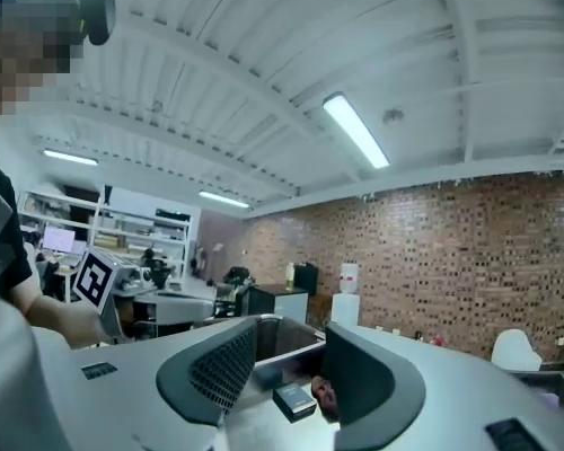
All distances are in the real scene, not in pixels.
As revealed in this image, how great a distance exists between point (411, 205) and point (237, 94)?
3979mm

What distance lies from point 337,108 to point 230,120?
220.4 centimetres

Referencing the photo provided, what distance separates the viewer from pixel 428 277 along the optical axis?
8.609 ft

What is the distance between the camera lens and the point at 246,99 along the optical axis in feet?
8.179

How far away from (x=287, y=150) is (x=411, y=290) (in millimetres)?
4084

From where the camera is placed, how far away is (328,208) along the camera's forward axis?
4.742 meters

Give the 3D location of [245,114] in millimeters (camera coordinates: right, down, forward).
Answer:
(-678, -2075, 2831)

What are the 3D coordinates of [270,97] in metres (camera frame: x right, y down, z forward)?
(-0.172, -1.868, 2.157)

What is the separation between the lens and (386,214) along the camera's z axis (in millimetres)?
3514

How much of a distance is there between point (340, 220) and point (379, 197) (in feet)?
3.815

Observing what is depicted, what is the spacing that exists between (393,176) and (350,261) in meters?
2.271

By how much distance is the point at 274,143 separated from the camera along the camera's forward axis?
360.9cm

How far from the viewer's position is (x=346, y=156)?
363.8cm

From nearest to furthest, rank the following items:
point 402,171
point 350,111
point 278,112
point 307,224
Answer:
1. point 350,111
2. point 278,112
3. point 402,171
4. point 307,224

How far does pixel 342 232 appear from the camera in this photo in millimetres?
4257

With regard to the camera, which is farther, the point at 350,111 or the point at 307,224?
the point at 307,224

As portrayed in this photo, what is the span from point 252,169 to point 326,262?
3.341m

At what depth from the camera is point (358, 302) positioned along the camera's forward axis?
3341 millimetres

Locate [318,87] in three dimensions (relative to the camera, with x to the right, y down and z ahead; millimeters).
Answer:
(525, -2015, 2072)

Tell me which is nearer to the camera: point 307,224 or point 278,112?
point 278,112

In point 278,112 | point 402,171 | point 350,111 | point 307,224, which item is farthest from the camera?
point 307,224

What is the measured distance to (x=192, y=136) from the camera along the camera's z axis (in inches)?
139.32
